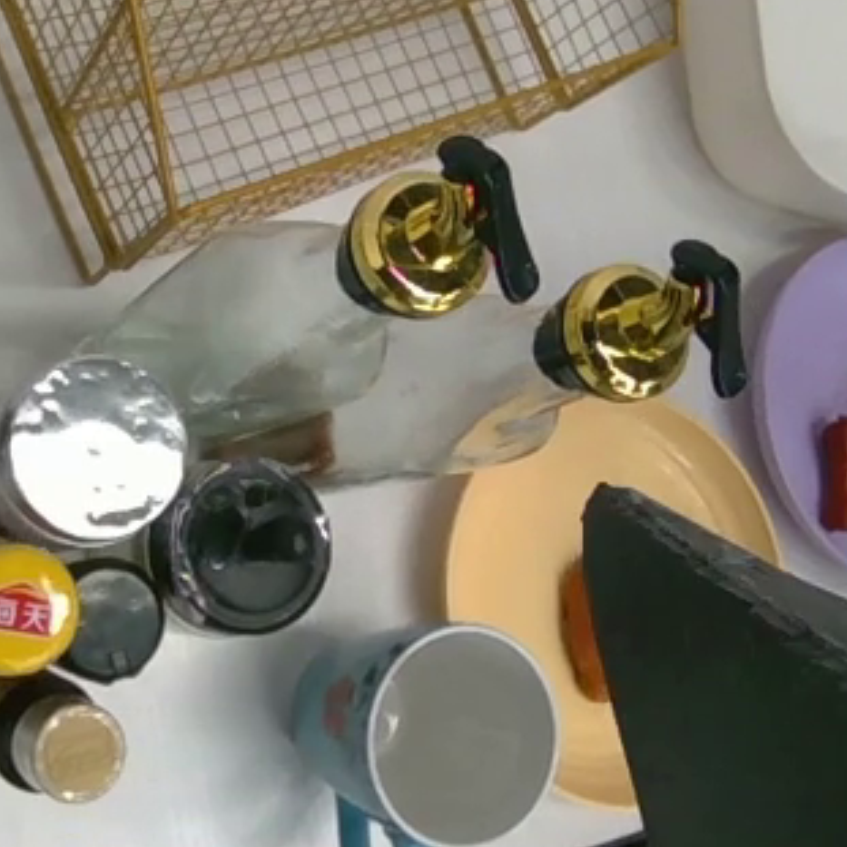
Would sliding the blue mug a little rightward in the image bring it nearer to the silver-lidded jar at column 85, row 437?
no
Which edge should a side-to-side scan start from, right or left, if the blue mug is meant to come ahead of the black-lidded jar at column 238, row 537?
right
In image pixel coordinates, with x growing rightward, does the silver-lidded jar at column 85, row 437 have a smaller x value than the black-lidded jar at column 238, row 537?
yes
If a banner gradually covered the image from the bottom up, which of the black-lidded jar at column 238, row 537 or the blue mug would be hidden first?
the blue mug
